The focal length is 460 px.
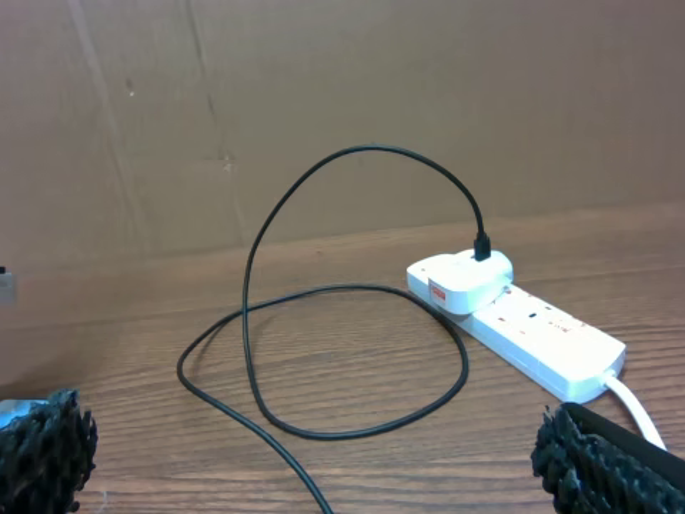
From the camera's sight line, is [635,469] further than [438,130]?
No

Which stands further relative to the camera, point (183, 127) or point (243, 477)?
point (183, 127)

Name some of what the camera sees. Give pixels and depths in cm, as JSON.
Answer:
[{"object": "cardboard wall", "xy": [376, 86], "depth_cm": 55.4}, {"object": "white power strip", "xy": [540, 326], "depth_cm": 36.3}]

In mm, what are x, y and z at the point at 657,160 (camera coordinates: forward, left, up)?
(582, -389, 119)

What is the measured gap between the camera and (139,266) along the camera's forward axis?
632 mm

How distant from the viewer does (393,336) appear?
1.375 feet

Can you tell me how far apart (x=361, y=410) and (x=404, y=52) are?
1.326 ft

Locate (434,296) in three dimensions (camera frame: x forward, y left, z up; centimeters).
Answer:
(41.0, -8.0, -3.4)

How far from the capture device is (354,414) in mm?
340

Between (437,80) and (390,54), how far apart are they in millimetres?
63

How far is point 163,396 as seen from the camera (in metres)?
0.39

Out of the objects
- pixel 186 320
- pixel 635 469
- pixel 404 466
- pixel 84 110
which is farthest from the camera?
pixel 84 110

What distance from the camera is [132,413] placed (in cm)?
37.2

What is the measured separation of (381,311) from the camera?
45.7 centimetres

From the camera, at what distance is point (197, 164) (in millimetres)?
604

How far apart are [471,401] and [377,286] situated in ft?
0.60

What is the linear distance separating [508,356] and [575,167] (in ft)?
1.10

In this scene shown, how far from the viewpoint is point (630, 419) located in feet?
1.00
